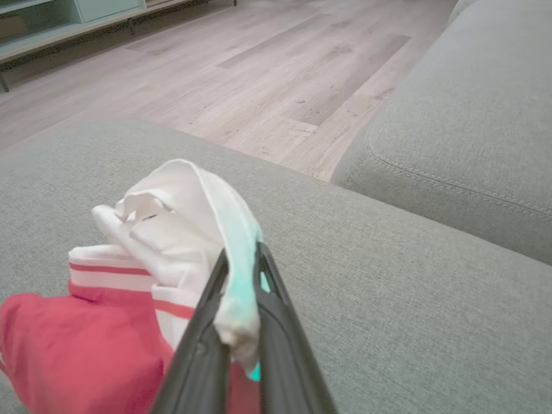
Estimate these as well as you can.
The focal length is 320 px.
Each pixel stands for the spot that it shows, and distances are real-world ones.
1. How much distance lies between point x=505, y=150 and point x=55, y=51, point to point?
246.3 centimetres
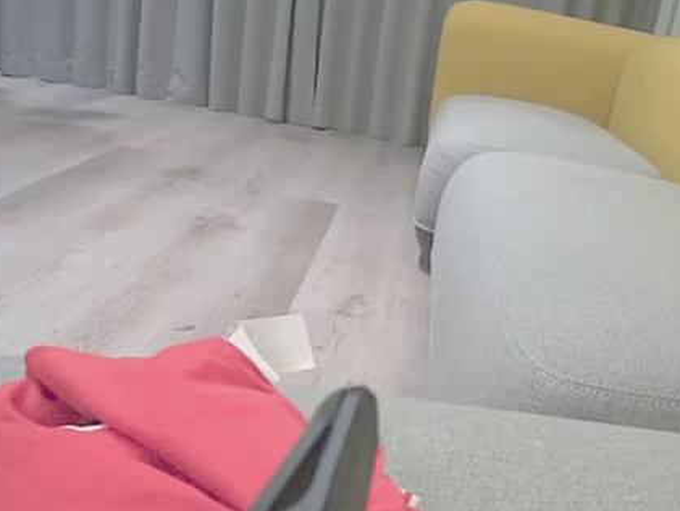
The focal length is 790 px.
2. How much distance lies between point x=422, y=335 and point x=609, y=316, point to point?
84.2 centimetres
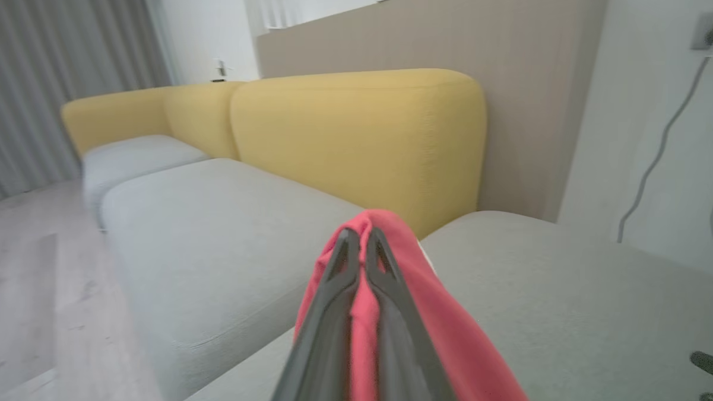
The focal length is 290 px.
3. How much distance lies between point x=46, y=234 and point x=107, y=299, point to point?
102.1 centimetres
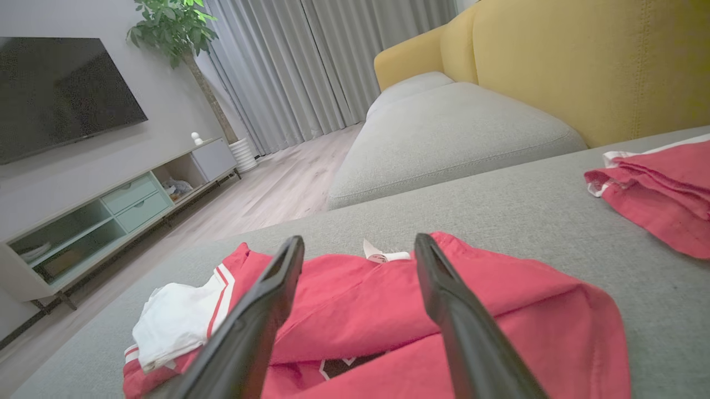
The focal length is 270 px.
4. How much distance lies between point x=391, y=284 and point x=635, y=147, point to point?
36.8 centimetres
